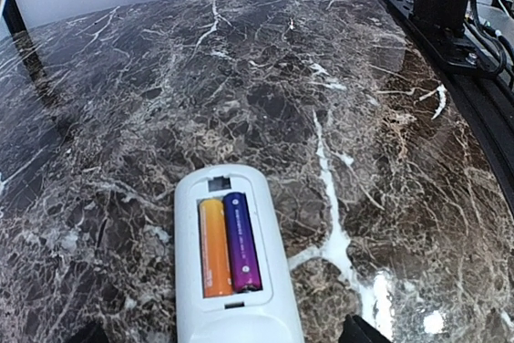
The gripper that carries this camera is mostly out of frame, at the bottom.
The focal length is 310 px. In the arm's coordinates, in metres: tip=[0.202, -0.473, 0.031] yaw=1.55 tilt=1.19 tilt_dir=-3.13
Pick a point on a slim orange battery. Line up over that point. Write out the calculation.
Slim orange battery: at (217, 275)
Where the gripper would land: (226, 338)
Error right in the picture ≈ -0.002 m
Error up in the picture ≈ 0.023 m
Picture right, in the arm's axes = (cos(yaw), sin(yaw)) = (cos(1.55), sin(1.55)) = (0.021, 1.000)
Picture up, in the arm's axes = (-sin(yaw), cos(yaw)) = (-1.000, 0.021)
Move = error right × picture right + error up × picture up = -0.002 × (0.021, 1.000) + 0.023 × (-1.000, 0.021) = (-0.023, -0.002) m
Target = tip + move = (0.202, -0.473) + (-0.023, -0.002) = (0.179, -0.475) m
Length of the move = √((-0.023)² + (-0.002)²) = 0.023 m
Lined up before moving (within 0.02 m)? 0.023 ≥ 0.02, so no
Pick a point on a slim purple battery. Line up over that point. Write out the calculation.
Slim purple battery: at (239, 228)
Where the gripper would land: (226, 338)
Error right in the picture ≈ 0.006 m
Error up in the picture ≈ 0.042 m
Picture right, in the arm's axes = (cos(yaw), sin(yaw)) = (cos(1.55), sin(1.55)) = (0.021, 1.000)
Picture up, in the arm's axes = (-sin(yaw), cos(yaw)) = (-1.000, 0.021)
Move = error right × picture right + error up × picture up = 0.006 × (0.021, 1.000) + 0.042 × (-1.000, 0.021) = (-0.042, 0.007) m
Target = tip + move = (0.202, -0.473) + (-0.042, 0.007) = (0.160, -0.466) m
Length of the move = √((-0.042)² + 0.007²) = 0.043 m
Lined up before moving (within 0.02 m)? 0.043 ≥ 0.02, so no
